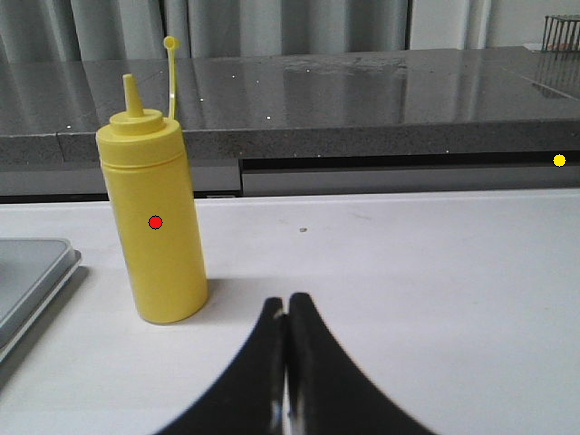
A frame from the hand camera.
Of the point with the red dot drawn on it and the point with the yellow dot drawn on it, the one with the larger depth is the point with the yellow dot drawn on it.
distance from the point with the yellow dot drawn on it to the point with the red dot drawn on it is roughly 52.8 centimetres
